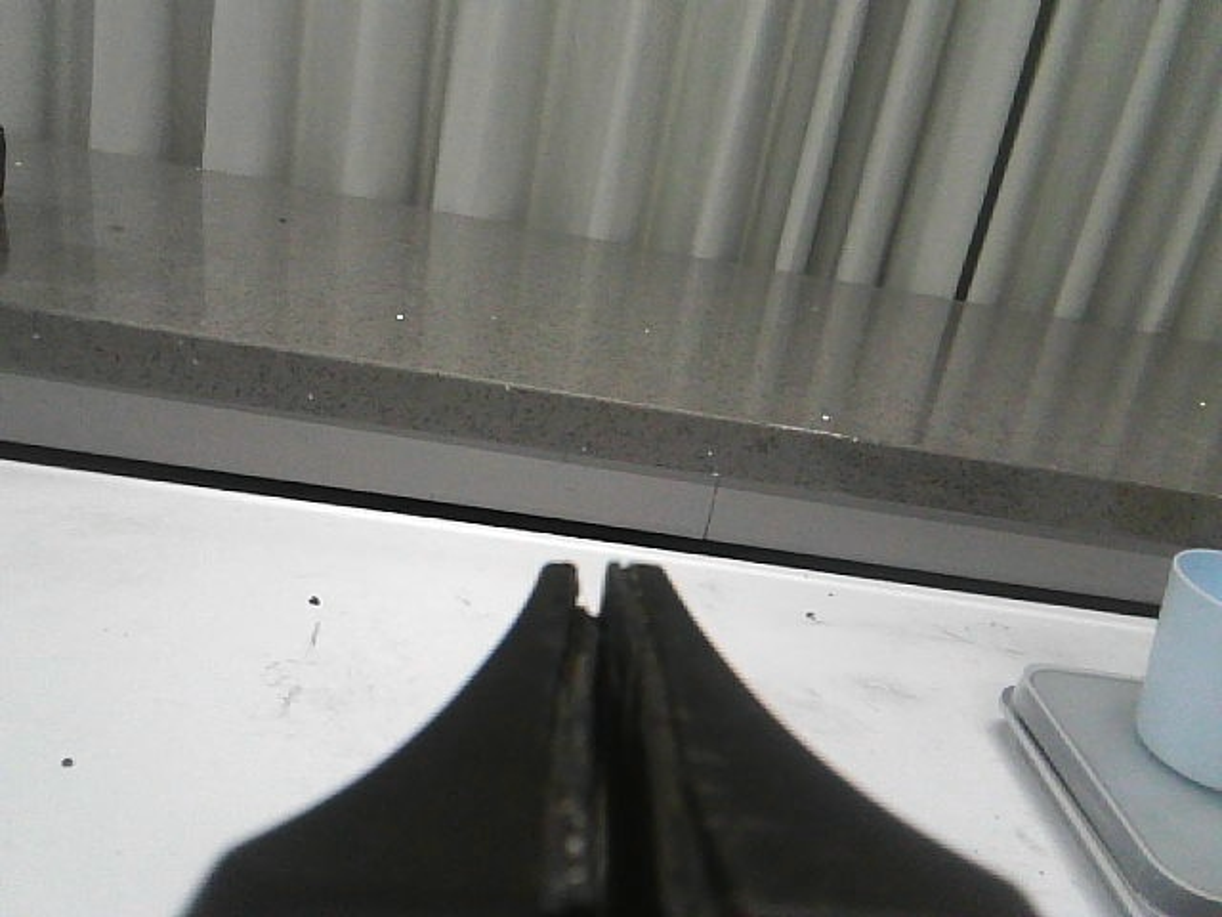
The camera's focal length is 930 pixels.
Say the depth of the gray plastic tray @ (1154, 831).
~0.368 m.

